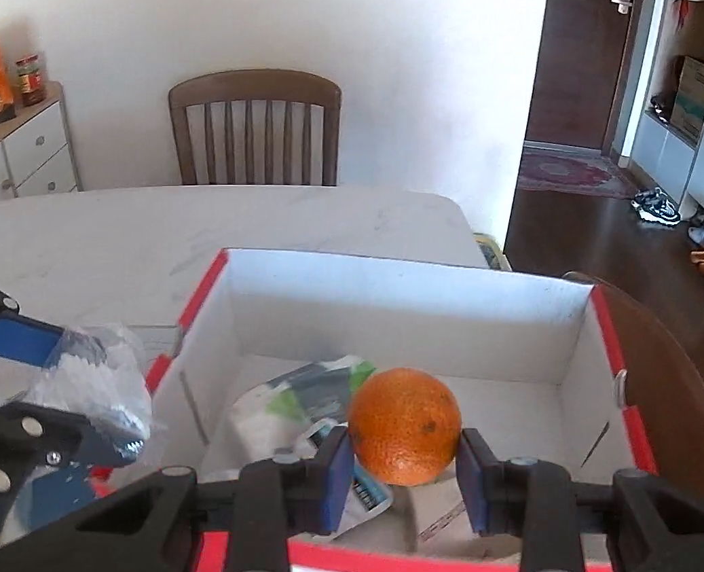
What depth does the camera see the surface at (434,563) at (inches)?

7.2 in

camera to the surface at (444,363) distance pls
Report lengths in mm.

396 mm

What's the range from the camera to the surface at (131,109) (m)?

1.229 m

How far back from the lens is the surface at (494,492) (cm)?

9.6 cm

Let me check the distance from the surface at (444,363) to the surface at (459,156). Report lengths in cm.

102.5 cm

